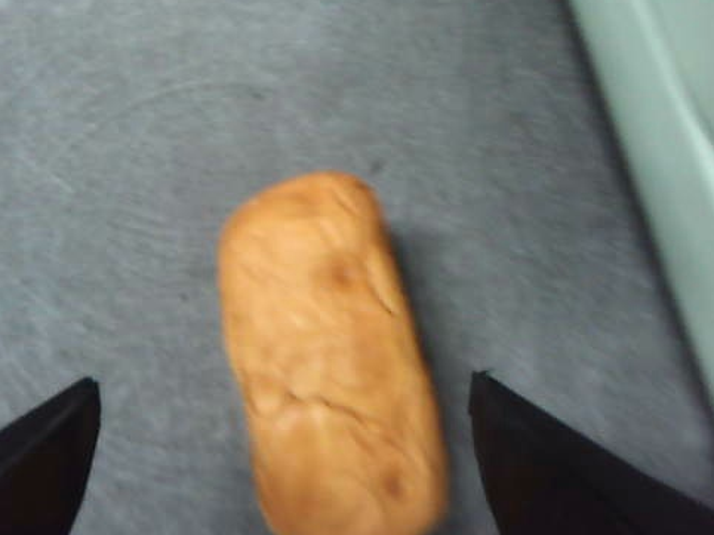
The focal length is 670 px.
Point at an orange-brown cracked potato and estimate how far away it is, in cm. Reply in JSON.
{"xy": [350, 461], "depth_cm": 14.7}
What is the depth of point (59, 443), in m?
0.103
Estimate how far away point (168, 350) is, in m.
0.197
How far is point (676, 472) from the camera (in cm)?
19.2
